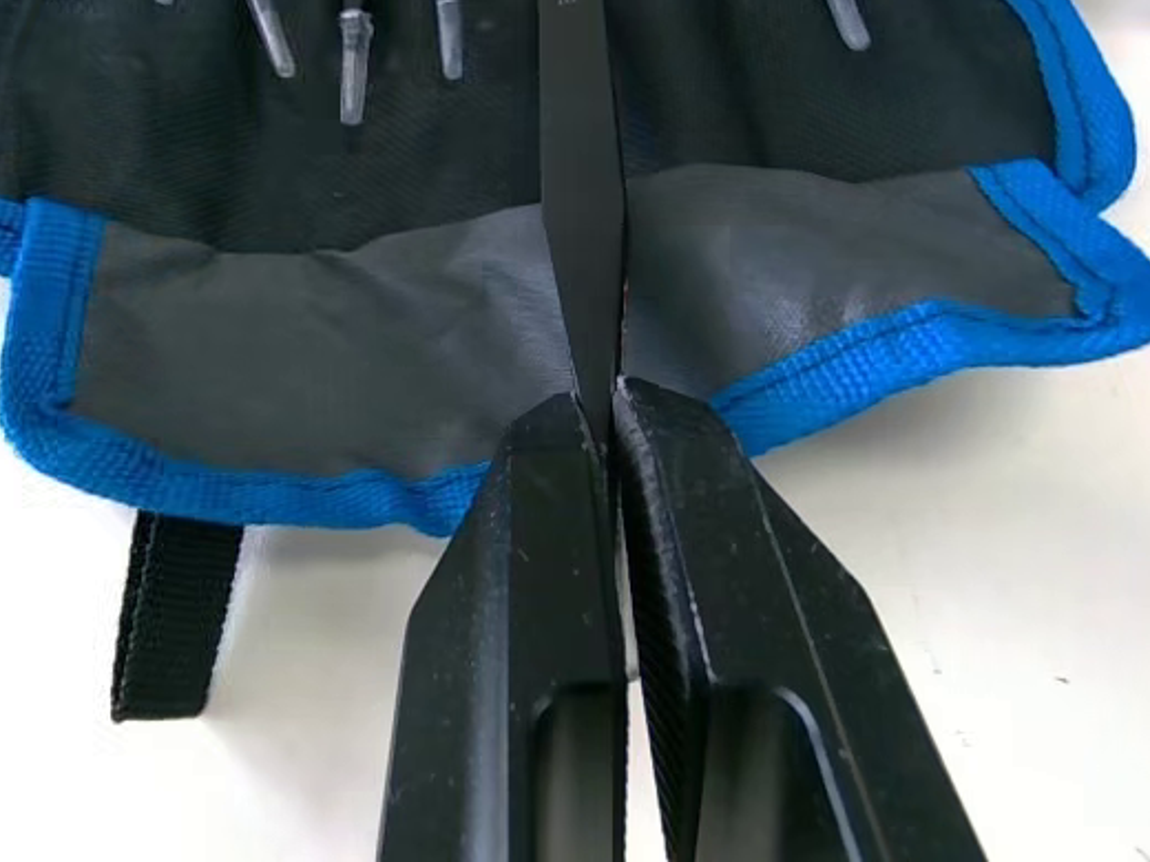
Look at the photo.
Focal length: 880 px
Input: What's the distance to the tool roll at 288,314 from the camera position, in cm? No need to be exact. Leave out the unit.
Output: 14
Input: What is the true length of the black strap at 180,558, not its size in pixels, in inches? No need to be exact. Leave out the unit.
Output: 1
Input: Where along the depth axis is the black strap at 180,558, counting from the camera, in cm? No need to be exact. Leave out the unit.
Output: 12
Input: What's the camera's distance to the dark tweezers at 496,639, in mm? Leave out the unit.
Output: 60
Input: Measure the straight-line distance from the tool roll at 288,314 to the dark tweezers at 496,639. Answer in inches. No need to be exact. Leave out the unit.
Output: 3
